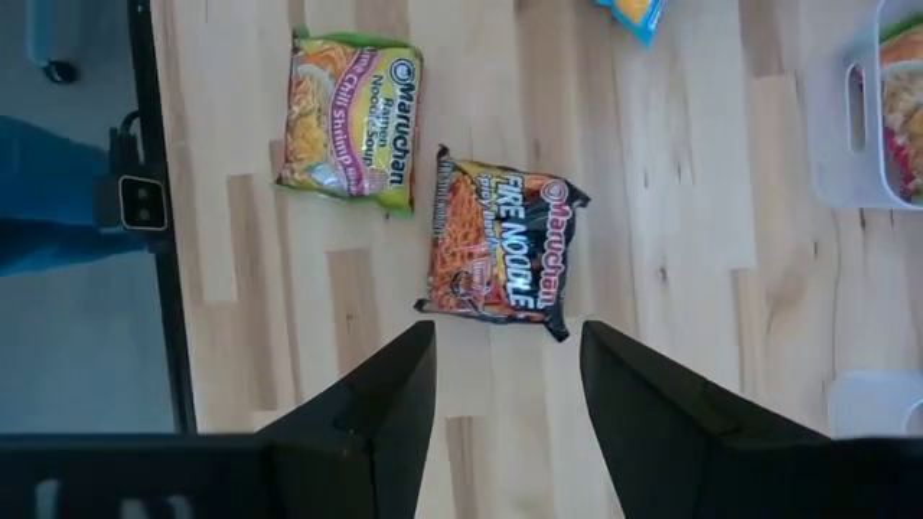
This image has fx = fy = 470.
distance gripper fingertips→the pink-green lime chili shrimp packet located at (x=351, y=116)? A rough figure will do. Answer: 30 centimetres
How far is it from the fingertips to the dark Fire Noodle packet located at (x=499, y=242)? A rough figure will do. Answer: 23 centimetres
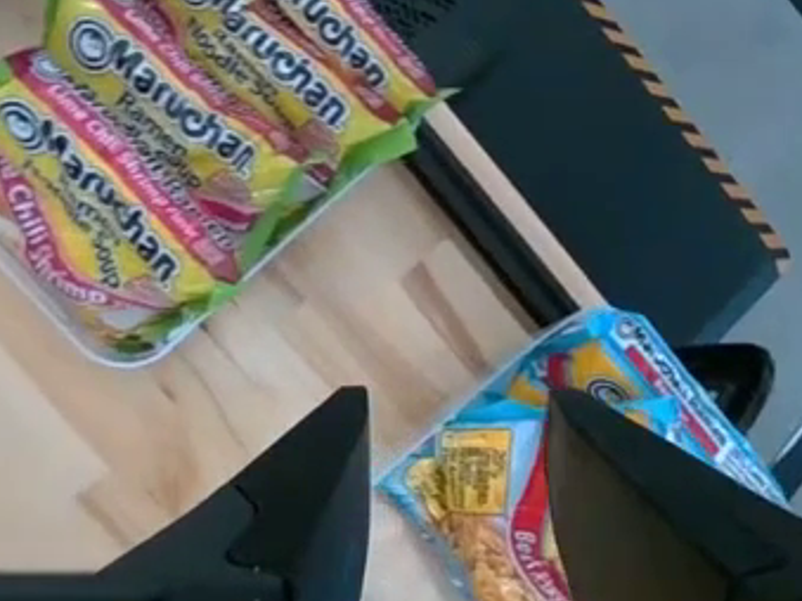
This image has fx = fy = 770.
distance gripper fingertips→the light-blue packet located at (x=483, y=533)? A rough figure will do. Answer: 26 centimetres
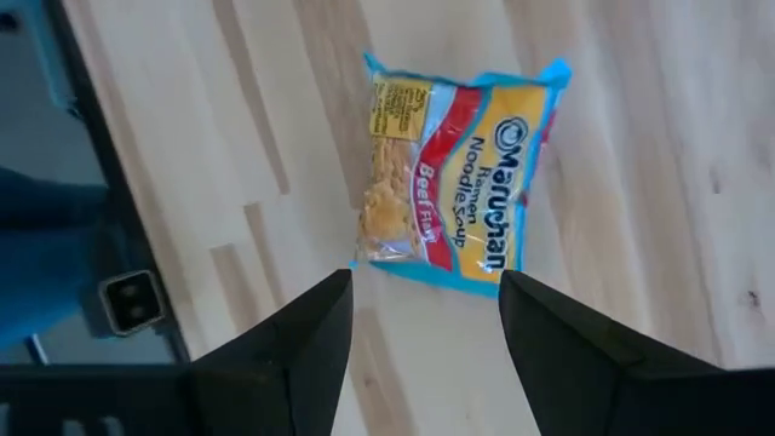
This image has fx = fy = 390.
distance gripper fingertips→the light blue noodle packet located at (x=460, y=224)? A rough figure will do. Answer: 13 centimetres
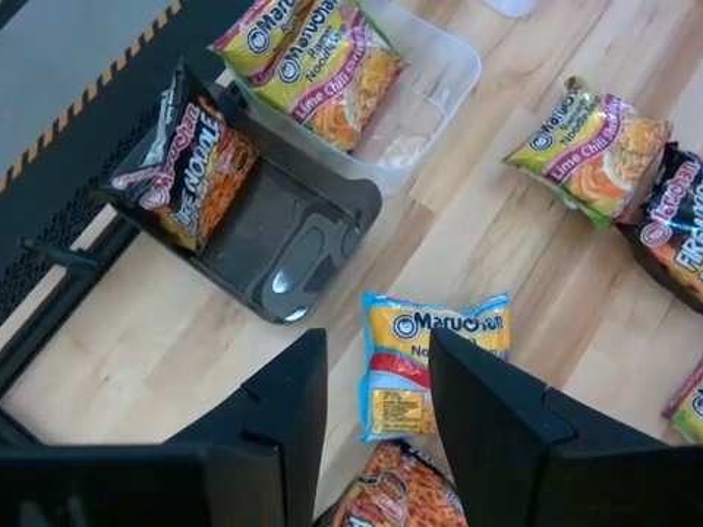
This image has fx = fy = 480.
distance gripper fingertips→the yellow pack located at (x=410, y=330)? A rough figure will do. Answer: 28 centimetres
